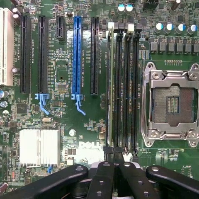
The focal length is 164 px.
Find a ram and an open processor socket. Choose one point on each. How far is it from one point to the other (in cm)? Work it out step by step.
Ram: at (110, 83), depth ≈ 19.5 cm
Open processor socket: at (173, 104), depth ≈ 19.7 cm
Gap in the image plane ≈ 8.0 cm
Depth gap = 19.7 − 19.5 = 0.2 cm
Straight-line distance = √(gap in the image plane² + depth gap²) = √(8.0² + 0.2²) = 8.0 cm
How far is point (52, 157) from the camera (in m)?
0.189
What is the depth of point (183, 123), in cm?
19.6
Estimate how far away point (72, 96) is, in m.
0.189
